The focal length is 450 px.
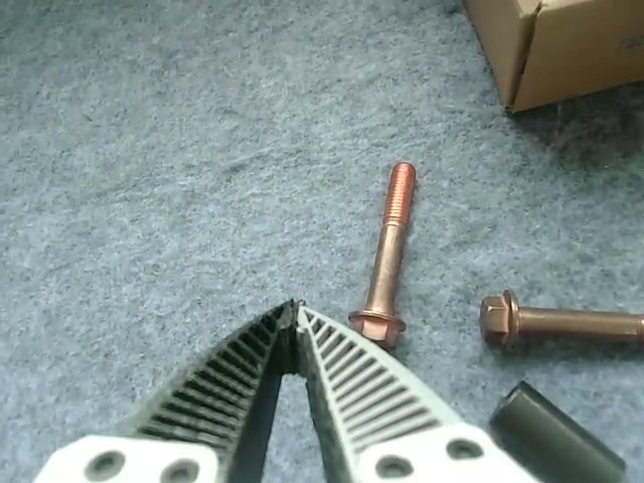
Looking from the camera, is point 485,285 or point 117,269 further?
point 117,269

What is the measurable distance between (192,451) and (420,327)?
11.1 cm

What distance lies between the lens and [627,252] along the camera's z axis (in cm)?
15.9

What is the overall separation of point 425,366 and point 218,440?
3.92 inches

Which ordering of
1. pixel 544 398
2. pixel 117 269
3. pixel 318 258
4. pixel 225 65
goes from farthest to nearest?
pixel 225 65 > pixel 117 269 > pixel 318 258 > pixel 544 398

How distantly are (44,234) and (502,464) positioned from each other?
0.229 meters

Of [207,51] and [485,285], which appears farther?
[207,51]

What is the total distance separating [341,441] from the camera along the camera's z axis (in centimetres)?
8.0

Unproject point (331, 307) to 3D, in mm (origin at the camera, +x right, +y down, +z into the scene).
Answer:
(4, 26, 177)

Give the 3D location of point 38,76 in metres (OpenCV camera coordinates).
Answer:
(-0.169, -0.099, 0.271)

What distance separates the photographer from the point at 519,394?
0.454 ft

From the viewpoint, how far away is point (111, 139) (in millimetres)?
238

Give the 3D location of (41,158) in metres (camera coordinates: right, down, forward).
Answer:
(-0.151, -0.045, 0.245)

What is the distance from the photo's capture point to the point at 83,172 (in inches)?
9.22

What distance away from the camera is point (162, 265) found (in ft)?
0.664

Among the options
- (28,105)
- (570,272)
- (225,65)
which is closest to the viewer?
(570,272)

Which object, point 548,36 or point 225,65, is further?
point 225,65

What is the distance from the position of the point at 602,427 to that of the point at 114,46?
0.297 m

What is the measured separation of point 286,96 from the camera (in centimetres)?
22.1

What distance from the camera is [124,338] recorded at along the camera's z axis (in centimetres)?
19.4

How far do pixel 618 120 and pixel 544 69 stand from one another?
4.1 cm

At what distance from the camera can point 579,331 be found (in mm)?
146
